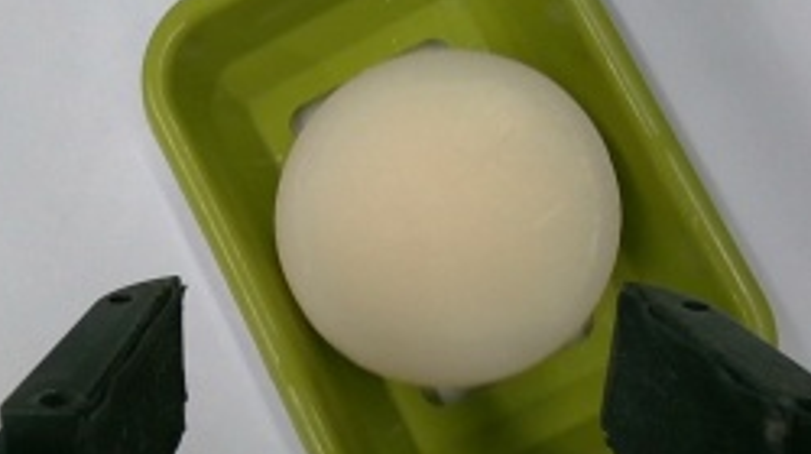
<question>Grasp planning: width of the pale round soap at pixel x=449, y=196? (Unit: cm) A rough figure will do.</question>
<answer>The pale round soap at pixel x=449, y=196: about 6 cm.</answer>
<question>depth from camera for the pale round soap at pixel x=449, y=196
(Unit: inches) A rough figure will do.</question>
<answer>It's 5 in away.</answer>
